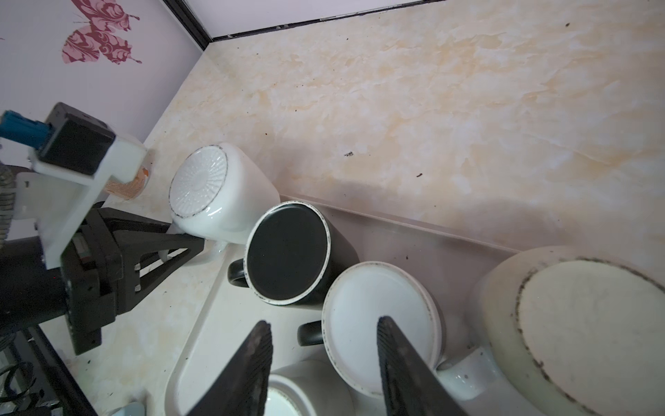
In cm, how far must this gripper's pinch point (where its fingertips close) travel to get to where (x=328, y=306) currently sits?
6.1

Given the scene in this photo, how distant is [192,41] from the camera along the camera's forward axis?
2.240 feet

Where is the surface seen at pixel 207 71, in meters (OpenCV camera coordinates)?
(-0.292, -0.300, 0.593)

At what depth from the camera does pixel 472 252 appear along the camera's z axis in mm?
222

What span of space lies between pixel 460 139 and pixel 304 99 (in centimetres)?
25.5

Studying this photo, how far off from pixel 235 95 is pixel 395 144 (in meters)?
0.369

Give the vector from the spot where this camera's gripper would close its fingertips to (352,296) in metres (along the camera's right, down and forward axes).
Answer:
(0.020, 0.009, 0.055)

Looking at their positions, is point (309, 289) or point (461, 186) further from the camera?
point (461, 186)

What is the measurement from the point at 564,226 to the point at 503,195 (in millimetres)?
50

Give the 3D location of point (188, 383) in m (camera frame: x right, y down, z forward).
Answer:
(-0.158, 0.205, 0.274)

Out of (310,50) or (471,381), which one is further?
(310,50)

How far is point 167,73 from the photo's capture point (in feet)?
2.100

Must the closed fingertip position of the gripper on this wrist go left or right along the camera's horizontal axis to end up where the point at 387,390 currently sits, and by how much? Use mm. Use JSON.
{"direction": "right", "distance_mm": 24}

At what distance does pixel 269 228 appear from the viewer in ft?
0.668

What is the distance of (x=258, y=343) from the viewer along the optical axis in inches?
3.08

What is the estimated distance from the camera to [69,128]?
13.6cm

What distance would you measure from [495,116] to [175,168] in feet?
1.766

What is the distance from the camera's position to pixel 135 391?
29.9 cm

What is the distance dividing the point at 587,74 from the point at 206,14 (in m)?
0.792

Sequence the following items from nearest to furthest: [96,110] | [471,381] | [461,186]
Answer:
[471,381]
[461,186]
[96,110]

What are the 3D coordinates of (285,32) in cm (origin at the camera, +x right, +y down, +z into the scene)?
(-8.4, -35.4, 53.2)

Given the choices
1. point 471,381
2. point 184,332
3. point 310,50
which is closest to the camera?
point 471,381

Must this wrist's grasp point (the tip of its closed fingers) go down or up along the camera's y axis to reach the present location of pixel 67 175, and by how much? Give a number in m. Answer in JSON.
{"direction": "up", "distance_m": 0.063}

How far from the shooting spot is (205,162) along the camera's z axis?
0.234 meters

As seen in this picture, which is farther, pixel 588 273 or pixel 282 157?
pixel 282 157

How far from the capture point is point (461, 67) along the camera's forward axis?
31.6 cm

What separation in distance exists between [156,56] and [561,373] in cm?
85.9
